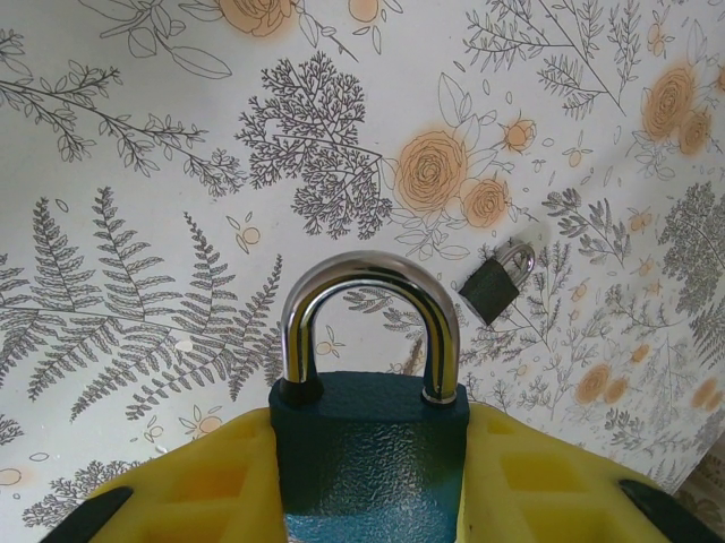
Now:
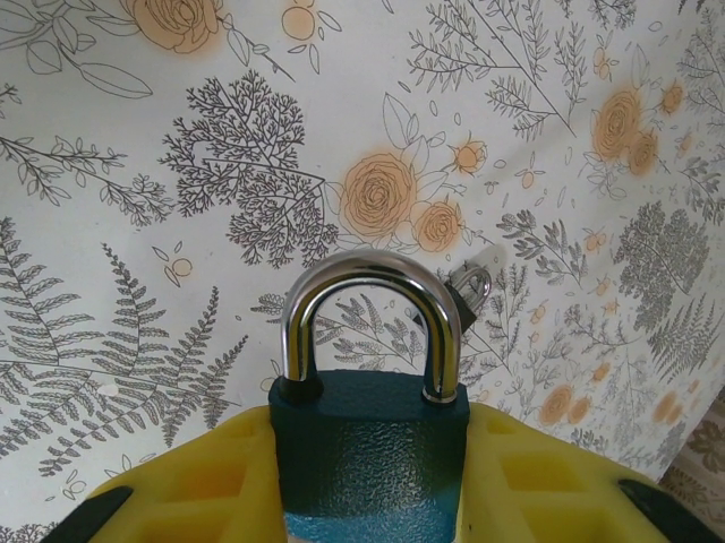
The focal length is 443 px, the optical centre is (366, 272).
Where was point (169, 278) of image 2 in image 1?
[239, 246]
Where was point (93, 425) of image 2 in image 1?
[170, 377]
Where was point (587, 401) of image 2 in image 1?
[624, 381]
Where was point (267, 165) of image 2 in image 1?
[330, 141]
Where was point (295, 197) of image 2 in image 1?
[354, 172]
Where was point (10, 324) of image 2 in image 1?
[106, 282]
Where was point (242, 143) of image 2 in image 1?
[309, 120]
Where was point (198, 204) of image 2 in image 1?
[268, 177]
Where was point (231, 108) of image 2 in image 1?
[300, 87]
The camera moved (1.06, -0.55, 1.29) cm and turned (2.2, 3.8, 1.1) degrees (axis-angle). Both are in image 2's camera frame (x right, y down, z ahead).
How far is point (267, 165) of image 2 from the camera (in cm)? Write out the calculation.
Same point in image 1: (330, 141)
Lens distortion: small
With the camera's turn undone = (330, 141) rotated by (-2.2, -3.8, -1.1) degrees = (298, 159)
Disparity in x = 298 - 267 = 31 px
Pixels from centre = 298 - 366 = -68 px
Depth = (focal length * move right - pixels from centre * move ahead) / disparity = (443 * 1.06 - (-68) * 1.29) / 31 = (469.58 - (-87.72)) / 31 = 557.3 / 31 = 18.0 cm
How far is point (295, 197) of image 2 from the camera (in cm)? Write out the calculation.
Same point in image 1: (354, 172)
Lens distortion: small
With the camera's turn undone = (354, 172) rotated by (-2.2, -3.8, -1.1) degrees = (323, 190)
Disparity in x = 323 - 295 = 28 px
Pixels from centre = 323 - 366 = -43 px
Depth = (focal length * move right - pixels from centre * move ahead) / disparity = (443 * 1.06 - (-43) * 1.29) / 28 = (469.58 - (-55.47)) / 28 = 525.05 / 28 = 18.8 cm
